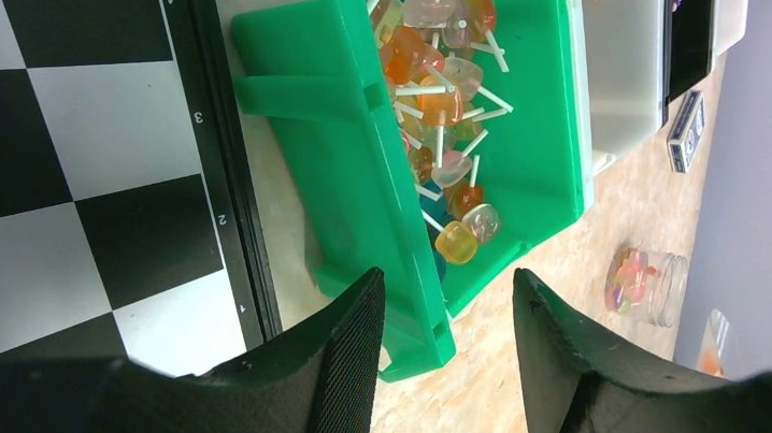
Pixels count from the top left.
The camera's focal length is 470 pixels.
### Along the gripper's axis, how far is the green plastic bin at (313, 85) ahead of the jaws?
1.5 inches

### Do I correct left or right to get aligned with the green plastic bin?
Left

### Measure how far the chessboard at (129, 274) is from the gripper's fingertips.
3.9 inches

